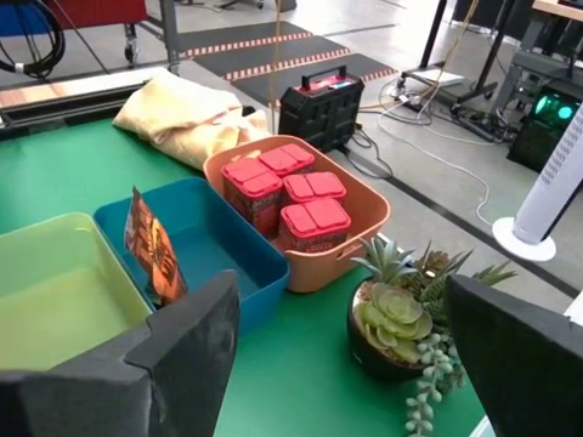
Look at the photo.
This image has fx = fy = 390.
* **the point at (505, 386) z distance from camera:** 3 inches
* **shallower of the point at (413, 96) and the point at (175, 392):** the point at (175, 392)
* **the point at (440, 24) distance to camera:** 129 inches
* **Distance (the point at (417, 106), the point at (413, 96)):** 6 inches
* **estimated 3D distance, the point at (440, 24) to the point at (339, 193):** 136 inches
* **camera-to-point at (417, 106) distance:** 114 inches
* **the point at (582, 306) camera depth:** 10 inches
